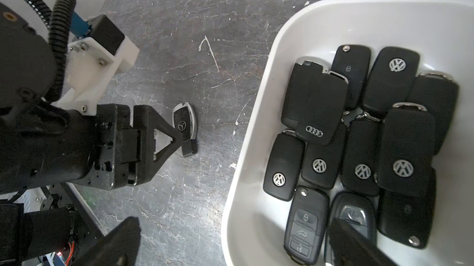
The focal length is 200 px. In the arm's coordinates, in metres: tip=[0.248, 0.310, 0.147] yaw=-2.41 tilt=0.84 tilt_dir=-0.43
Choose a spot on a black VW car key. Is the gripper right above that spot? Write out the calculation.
Black VW car key: pixel (287, 151)
Going straight down, the gripper lands at: (285, 200)
Gap right in the picture ≈ 0.006 m
Gap up in the picture ≈ 0.046 m
Picture right, in the arm's axes = (cos(yaw), sin(yaw)) = (cos(-2.41), sin(-2.41)) = (-0.744, -0.668)
Picture up, in the arm's axes = (-sin(yaw), cos(yaw)) = (0.668, -0.744)
Move = gap right × picture right + gap up × picture up = 0.006 × (-0.744, -0.668) + 0.046 × (0.668, -0.744) = (0.026, -0.038) m
New position = tip + move = (0.248, 0.310) + (0.026, -0.038) = (0.274, 0.272) m
Length of the move = √(0.026² + (-0.038)²) = 0.046 m
Lined up (within 0.02 m)? 0.046 ≥ 0.02, so no
